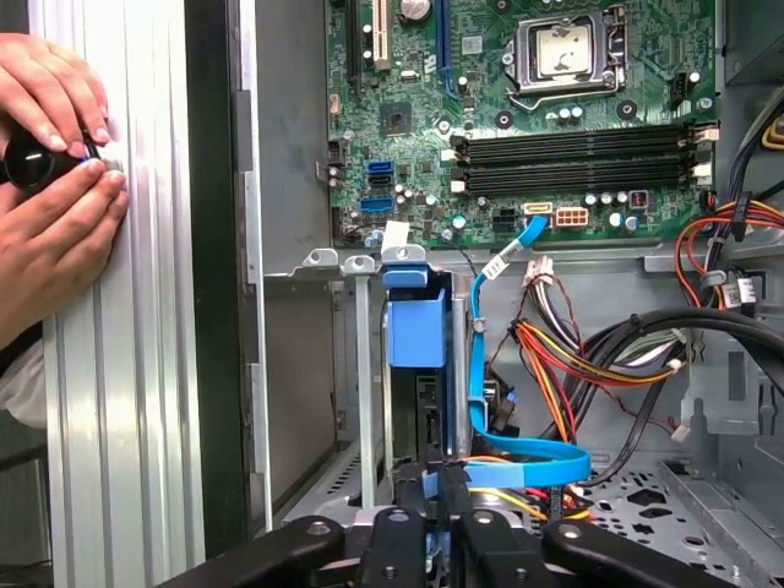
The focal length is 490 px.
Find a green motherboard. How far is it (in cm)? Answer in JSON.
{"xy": [483, 115], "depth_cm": 32.2}
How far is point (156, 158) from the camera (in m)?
0.393
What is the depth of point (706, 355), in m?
0.260
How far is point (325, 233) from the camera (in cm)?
34.4
